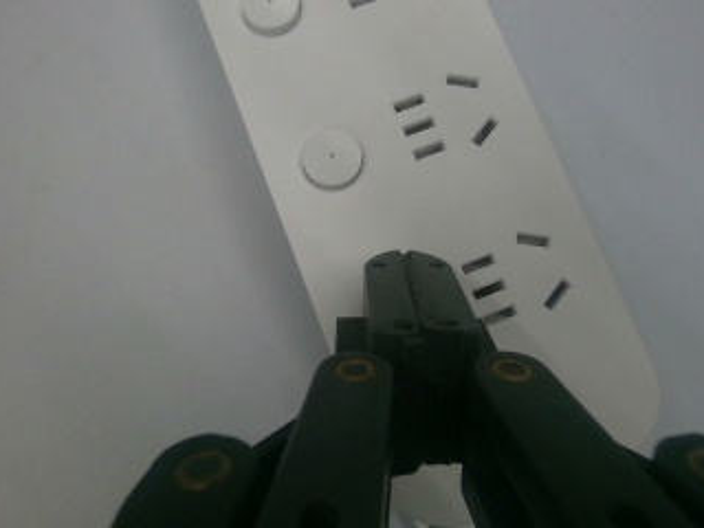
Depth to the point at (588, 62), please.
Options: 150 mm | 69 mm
150 mm
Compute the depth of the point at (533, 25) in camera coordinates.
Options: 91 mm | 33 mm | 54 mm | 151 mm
151 mm
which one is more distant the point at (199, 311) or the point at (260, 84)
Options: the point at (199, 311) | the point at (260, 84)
the point at (199, 311)
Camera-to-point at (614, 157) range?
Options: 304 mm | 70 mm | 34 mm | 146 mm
146 mm
